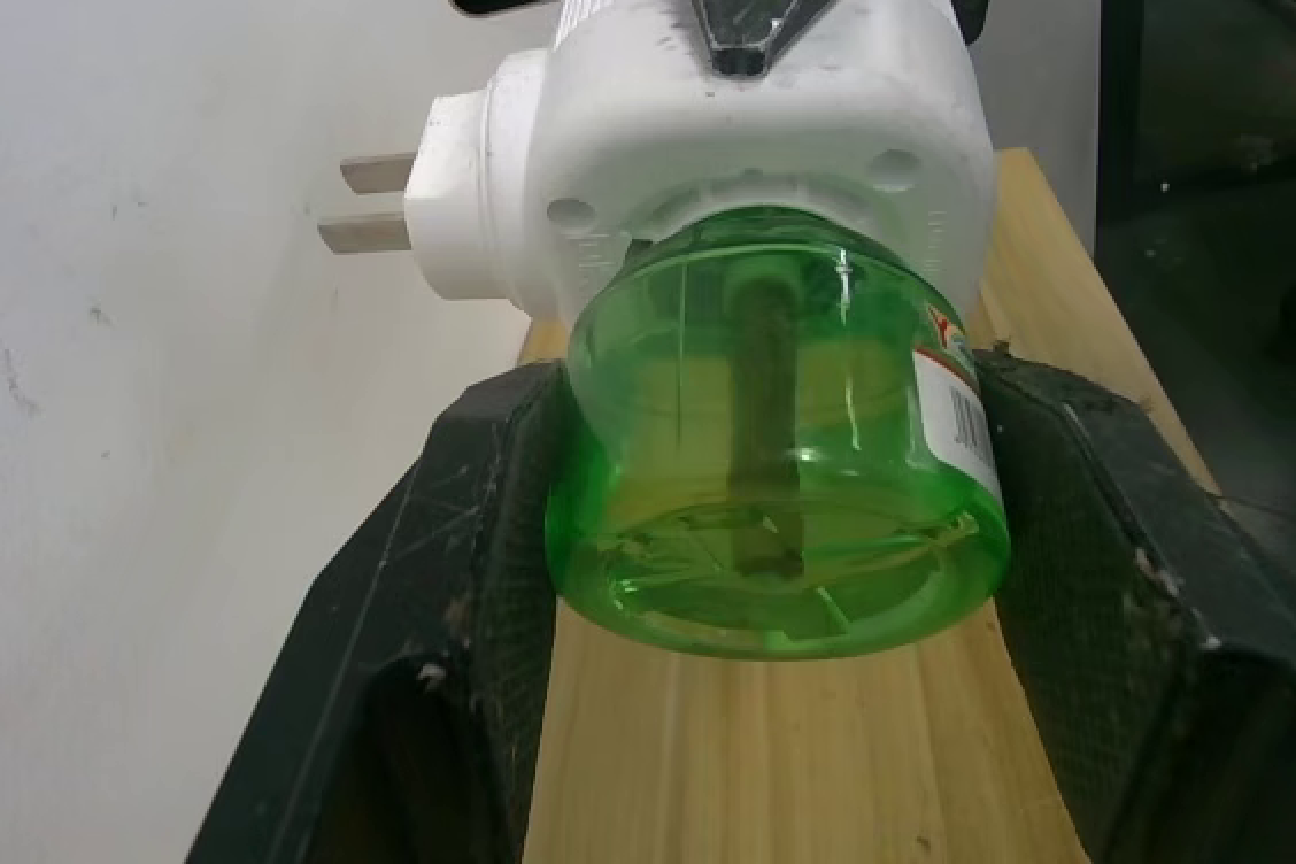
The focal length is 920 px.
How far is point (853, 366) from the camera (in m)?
0.079
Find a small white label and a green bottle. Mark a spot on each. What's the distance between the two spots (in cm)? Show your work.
Small white label: at (957, 433), depth ≈ 7.8 cm
Green bottle: at (777, 495), depth ≈ 7.4 cm
Difference across the image ≈ 1.6 cm
Depth difference = 7.8 - 7.4 = 0.4 cm
Total distance = sqrt(difference across the image^2 + depth difference^2) = sqrt(1.6^2 + 0.4^2) = 1.6 cm
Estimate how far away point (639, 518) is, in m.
0.077
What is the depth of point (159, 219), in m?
0.264
